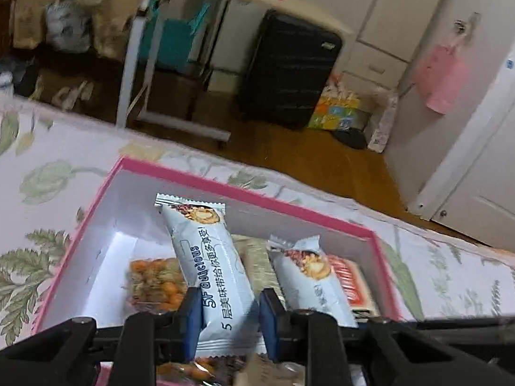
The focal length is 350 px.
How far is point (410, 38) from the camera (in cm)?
150.7
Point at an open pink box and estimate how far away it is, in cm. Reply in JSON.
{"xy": [224, 188], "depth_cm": 34.7}
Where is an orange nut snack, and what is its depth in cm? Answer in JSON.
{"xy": [156, 284], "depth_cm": 32.1}
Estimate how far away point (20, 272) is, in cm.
32.8
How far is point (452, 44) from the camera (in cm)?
122.2
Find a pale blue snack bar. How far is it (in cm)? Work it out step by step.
Position in the image: (210, 268)
Edges: (185, 278), (242, 264)
Span in pixels = √((242 − 185)² + (278 − 264)²) = 59 px
True span ≈ 2.9 cm
Depth = focal length × true span / span in pixels = 350 × 2.9 / 59 = 17.2 cm
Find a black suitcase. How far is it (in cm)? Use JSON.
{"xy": [290, 65], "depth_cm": 144.1}
